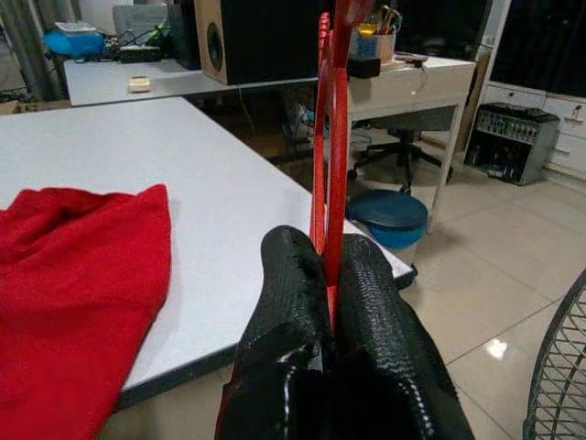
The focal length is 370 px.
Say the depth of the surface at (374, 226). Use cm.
Roughly 112 centimeters from the viewpoint.
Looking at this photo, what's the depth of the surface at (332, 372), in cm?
That's 6 centimeters.
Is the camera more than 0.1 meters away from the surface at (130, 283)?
Yes
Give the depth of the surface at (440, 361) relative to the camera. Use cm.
It's 6 centimeters away.
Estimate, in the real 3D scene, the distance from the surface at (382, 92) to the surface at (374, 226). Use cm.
I get 41 centimeters.
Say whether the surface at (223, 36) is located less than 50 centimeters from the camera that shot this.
No
